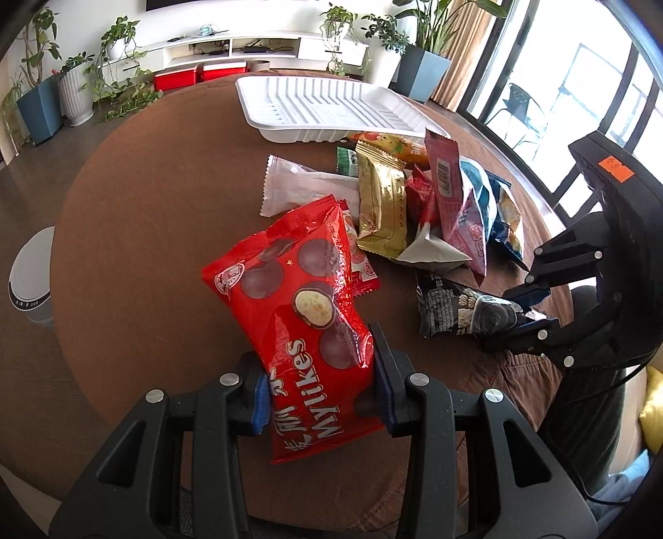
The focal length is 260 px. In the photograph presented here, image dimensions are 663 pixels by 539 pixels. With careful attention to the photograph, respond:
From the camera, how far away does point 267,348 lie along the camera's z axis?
0.272 feet

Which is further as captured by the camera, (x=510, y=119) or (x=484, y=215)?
(x=510, y=119)

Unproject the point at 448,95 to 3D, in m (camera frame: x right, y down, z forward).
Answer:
(1.199, -1.641, 1.843)

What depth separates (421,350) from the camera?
0.151 meters

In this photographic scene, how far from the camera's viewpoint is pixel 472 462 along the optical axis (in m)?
0.049

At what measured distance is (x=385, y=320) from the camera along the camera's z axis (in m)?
0.159

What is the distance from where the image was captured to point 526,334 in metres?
0.132

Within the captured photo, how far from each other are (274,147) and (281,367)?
229 mm

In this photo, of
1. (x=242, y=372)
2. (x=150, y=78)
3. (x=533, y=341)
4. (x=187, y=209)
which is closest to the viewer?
(x=242, y=372)

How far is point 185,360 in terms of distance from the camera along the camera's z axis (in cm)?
12.4

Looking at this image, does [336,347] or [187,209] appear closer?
[336,347]

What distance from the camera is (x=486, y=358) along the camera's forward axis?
154 millimetres

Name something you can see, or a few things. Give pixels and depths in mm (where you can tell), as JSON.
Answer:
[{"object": "gold packet", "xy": [381, 207], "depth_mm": 177}, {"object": "white ribbed tray", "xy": [315, 108], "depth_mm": 323}, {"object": "white bin", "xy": [31, 282]}, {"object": "brown round table", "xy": [145, 207], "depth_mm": 176}]

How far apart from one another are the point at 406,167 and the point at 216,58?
6.166 ft

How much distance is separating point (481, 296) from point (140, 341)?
221 millimetres

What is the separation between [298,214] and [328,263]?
29 mm

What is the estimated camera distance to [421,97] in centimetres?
180.0

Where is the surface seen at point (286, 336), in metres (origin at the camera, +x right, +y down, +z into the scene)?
(-0.013, 0.024, 0.084)
